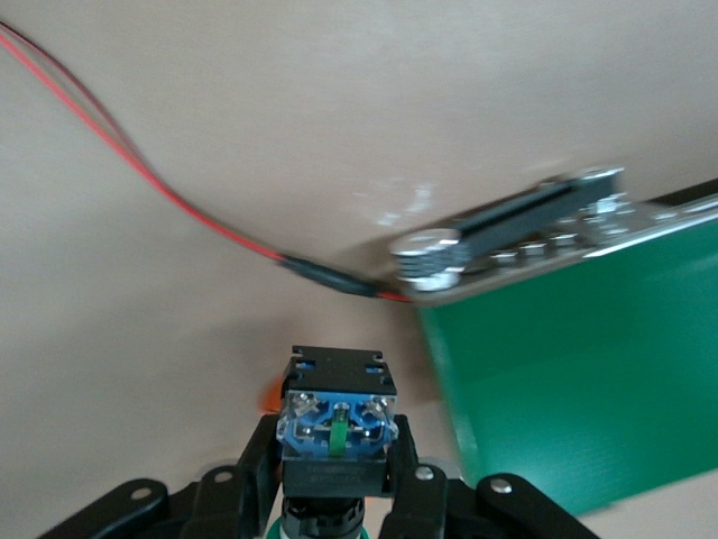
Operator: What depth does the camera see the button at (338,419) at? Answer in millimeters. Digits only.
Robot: 127
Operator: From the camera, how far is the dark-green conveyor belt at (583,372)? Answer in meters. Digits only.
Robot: 0.212
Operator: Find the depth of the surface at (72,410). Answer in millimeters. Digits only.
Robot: 259
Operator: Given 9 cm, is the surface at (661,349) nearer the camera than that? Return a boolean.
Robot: false
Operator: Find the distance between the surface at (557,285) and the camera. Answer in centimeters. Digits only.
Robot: 19.6
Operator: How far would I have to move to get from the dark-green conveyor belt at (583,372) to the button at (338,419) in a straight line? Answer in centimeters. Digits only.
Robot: 14.3
